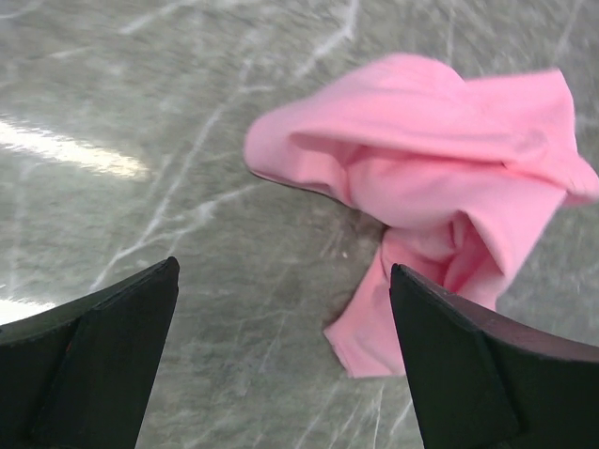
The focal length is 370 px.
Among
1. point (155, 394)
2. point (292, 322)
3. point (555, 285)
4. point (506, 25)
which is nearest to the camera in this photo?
point (155, 394)

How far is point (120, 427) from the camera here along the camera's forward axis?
102mm

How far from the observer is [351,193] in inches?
11.29

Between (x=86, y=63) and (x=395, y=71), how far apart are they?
0.692 feet

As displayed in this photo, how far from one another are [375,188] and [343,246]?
0.235ft

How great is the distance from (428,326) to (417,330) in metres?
0.011

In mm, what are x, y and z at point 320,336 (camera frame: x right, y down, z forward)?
(17, 93, 305)

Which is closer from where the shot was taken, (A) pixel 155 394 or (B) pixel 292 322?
(A) pixel 155 394

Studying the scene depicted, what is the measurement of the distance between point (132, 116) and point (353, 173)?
6.33 inches

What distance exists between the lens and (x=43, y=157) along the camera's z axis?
22.7 cm

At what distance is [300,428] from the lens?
0.299 meters

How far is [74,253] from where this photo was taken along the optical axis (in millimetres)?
235

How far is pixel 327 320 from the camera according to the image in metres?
0.308

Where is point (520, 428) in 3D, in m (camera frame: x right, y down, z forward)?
(0.040, 0.037, 0.065)

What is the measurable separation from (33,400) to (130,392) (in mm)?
42

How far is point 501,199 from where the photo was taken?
8.58 inches

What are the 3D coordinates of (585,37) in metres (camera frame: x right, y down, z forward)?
(0.341, -0.223, 0.438)

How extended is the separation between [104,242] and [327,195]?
0.167 metres

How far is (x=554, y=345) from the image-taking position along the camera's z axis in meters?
0.070

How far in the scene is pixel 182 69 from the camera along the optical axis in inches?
10.20

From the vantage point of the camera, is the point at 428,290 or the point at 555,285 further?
the point at 555,285

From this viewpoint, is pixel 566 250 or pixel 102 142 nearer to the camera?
pixel 102 142

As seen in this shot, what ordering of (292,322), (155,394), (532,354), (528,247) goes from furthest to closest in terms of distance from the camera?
(292,322) → (155,394) → (528,247) → (532,354)
